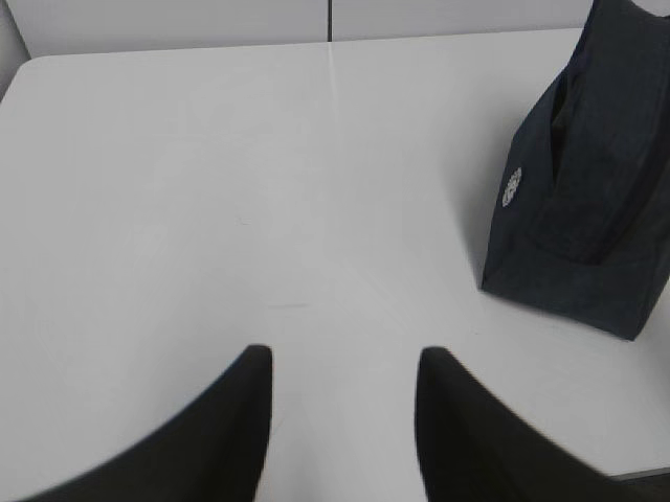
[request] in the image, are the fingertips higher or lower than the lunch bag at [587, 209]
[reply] Lower
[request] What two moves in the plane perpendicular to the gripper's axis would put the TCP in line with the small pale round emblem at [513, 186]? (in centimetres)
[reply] Right: 13.2 centimeters; down: 3.2 centimeters
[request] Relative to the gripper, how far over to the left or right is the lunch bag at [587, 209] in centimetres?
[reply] Right: 14.5 centimeters
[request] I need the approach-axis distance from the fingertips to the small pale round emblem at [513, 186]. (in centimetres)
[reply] 28.4 centimeters
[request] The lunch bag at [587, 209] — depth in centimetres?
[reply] 30.5 centimeters
